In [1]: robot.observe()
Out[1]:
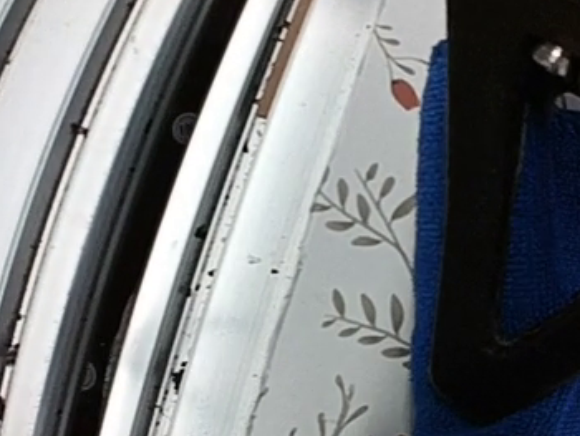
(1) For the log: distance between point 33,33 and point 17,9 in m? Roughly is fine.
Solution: 0.01 metres
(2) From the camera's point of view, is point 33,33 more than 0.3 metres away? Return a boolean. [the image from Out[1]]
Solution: false
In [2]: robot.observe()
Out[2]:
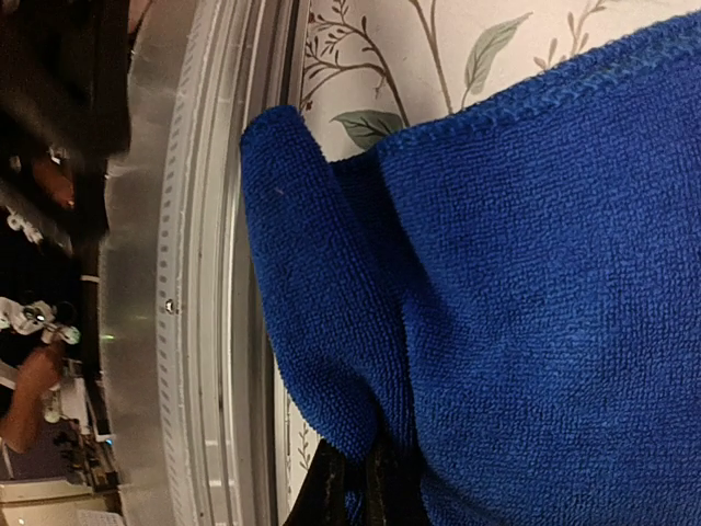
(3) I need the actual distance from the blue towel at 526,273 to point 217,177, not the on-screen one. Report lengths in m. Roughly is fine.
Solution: 0.17 metres
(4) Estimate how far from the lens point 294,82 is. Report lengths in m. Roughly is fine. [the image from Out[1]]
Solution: 0.14 metres
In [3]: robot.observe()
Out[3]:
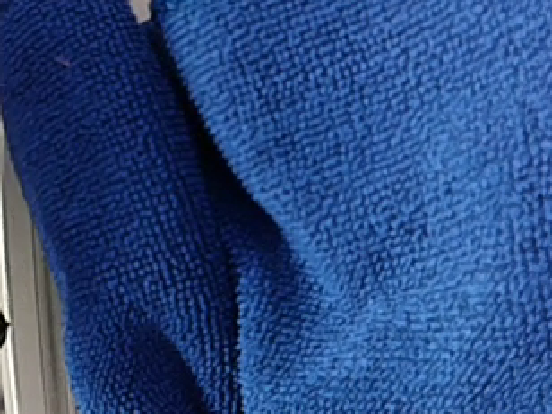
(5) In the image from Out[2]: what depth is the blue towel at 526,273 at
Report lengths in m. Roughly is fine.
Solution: 0.07 metres
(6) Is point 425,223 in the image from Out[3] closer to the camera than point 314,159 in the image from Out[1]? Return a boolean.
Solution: true
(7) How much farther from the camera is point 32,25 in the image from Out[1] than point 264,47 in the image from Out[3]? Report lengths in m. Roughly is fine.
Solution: 0.05 metres
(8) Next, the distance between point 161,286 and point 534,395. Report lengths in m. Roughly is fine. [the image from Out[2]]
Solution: 0.25 metres
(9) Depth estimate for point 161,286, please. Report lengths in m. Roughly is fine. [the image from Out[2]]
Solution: 0.25 metres
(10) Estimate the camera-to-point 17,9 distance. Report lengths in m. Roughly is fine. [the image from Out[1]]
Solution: 0.13 metres
